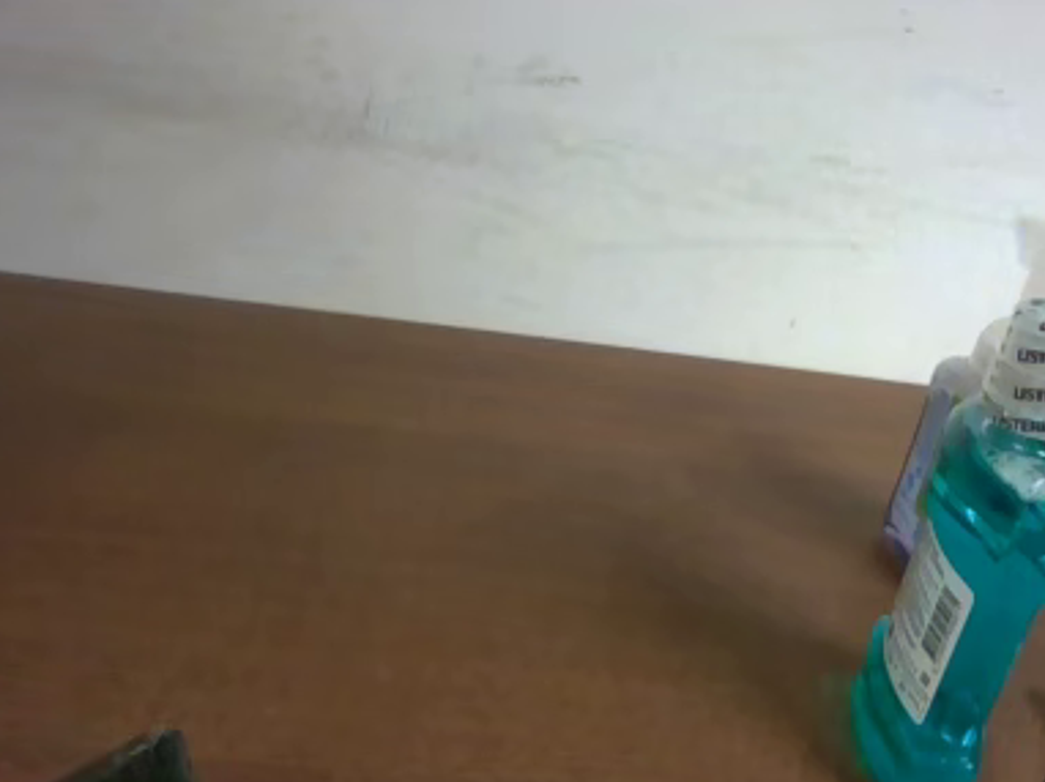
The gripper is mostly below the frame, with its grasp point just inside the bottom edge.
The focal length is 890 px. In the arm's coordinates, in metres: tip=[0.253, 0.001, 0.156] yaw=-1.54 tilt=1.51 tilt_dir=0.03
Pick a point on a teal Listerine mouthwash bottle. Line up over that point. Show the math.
Teal Listerine mouthwash bottle: pixel (994, 564)
Going straight down, the gripper lands: below the image
Error right in the image ≈ 0.119 m
Error up in the image ≈ 0.149 m
Image right, in the arm's axes = (cos(yaw), sin(yaw)) = (cos(-1.54), sin(-1.54)) = (0.031, -1.000)
Image up, in the arm's axes = (-sin(yaw), cos(yaw)) = (1.000, 0.031)
Move = error right * image right + error up * image up = 0.119 * (0.031, -1.000) + 0.149 * (1.000, 0.031) = (0.153, -0.114) m
New position = tip + move = (0.253, 0.001) + (0.153, -0.114) = (0.406, -0.113) m
Length of the move = sqrt(0.153^2 + (-0.114)^2) = 0.191 m
Already lined up (within 0.02 m)? 0.191 >= 0.02, so no
